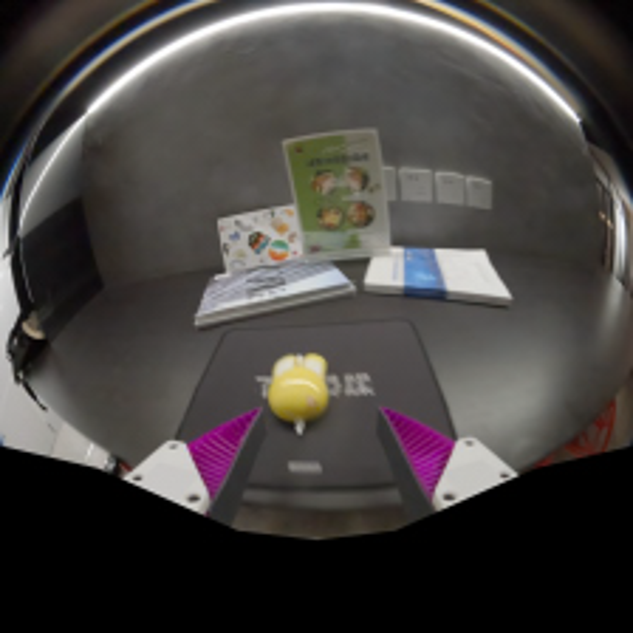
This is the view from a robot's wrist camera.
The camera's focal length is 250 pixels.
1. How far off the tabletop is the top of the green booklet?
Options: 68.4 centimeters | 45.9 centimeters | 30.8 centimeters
30.8 centimeters
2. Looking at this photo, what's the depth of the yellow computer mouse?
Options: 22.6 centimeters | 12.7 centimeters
22.6 centimeters
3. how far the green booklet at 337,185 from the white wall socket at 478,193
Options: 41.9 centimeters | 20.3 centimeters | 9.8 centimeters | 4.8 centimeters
41.9 centimeters
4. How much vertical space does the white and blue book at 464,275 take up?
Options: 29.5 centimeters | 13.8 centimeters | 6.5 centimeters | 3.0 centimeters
3.0 centimeters
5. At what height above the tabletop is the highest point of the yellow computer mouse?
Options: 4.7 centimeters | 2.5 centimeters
4.7 centimeters
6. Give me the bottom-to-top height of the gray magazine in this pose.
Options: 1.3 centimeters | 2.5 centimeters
2.5 centimeters
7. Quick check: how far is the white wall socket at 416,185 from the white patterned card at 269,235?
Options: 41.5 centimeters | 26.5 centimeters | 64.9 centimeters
41.5 centimeters
